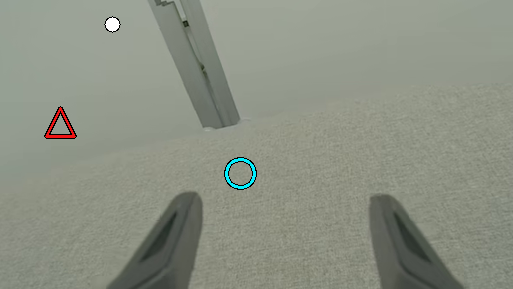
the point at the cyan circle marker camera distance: 14.3 in
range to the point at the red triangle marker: 32.4 in
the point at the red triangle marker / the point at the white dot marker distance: 9.0 in
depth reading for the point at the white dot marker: 28.5 in
